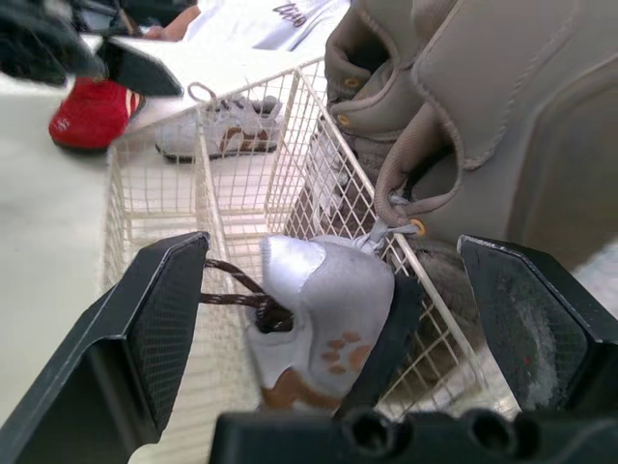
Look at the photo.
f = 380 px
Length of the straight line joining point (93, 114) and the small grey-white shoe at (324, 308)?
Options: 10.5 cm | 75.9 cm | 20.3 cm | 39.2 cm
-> 39.2 cm
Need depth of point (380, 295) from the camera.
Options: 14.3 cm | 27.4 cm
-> 14.3 cm
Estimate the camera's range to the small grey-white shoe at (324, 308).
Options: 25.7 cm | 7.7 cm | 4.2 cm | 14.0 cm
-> 14.0 cm
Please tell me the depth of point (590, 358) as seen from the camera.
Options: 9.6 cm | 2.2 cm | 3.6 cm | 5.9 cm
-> 5.9 cm
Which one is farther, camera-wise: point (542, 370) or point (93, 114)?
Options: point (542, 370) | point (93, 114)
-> point (93, 114)
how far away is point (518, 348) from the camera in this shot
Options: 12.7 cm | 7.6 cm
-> 7.6 cm
